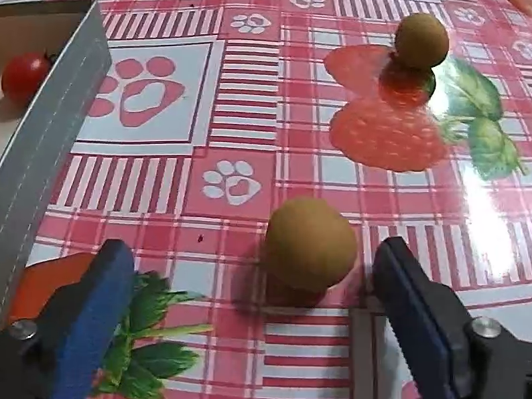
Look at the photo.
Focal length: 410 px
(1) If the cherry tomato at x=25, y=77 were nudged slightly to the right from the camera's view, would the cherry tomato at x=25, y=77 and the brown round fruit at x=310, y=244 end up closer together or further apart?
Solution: closer together
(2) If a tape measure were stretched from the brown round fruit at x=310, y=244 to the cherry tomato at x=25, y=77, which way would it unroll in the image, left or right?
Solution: left
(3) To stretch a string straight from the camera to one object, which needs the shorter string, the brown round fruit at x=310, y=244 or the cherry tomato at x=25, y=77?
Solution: the brown round fruit
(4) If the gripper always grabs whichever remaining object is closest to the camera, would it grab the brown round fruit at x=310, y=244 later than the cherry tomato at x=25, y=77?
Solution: no
